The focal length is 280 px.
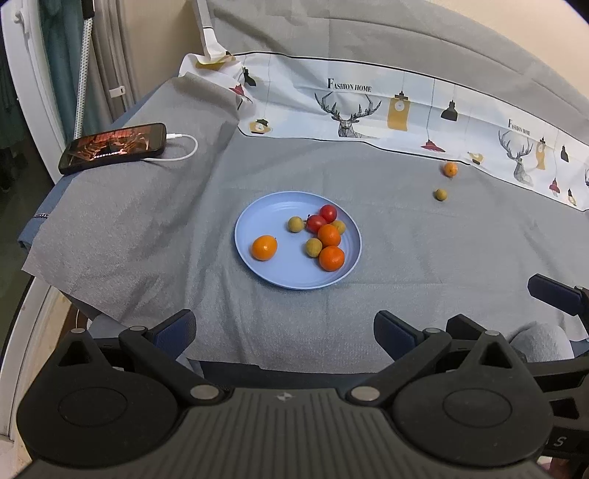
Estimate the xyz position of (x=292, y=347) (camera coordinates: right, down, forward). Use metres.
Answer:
(0.007, 0.127, 0.328)

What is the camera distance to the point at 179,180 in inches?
13.91

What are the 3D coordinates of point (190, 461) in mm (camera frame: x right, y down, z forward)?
(-18, 40, 37)

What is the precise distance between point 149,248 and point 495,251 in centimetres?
60.3

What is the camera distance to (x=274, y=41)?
1.789 feet

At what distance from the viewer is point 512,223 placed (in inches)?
19.42

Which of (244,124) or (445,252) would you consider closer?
(445,252)

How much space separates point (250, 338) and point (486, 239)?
0.496m

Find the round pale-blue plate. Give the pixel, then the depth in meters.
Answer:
[258,206], 0.446 meters

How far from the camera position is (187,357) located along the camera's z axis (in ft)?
1.009

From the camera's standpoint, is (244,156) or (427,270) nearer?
(427,270)

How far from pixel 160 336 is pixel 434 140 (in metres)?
0.806

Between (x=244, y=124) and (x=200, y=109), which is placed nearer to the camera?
(x=200, y=109)

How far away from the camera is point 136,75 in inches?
30.31

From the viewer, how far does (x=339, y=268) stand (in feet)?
1.291

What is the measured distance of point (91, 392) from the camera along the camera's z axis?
4.8cm

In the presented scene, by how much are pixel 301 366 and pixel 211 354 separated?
4.49 inches

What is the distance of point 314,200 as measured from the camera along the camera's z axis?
0.465m

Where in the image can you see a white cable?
(183, 158)
